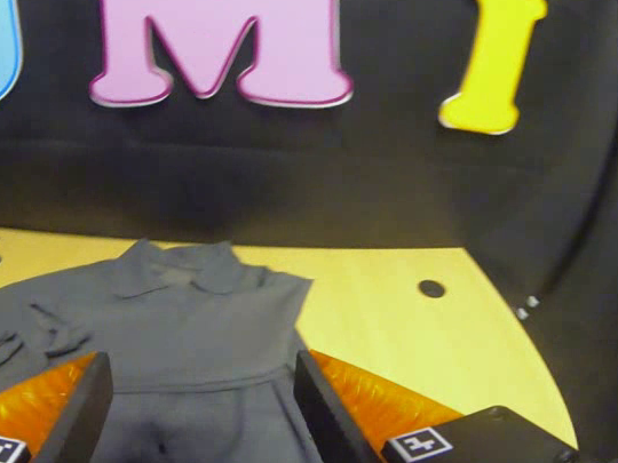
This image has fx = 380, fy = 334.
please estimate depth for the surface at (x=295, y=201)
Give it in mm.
approx. 634 mm
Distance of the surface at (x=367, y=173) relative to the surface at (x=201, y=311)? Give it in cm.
approx. 36.8 cm
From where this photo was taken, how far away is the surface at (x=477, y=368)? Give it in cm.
approx. 48.7 cm
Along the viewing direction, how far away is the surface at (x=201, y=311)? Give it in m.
approx. 0.528 m
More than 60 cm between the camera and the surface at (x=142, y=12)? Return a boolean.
false
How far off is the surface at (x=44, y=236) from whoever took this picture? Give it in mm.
approx. 630 mm
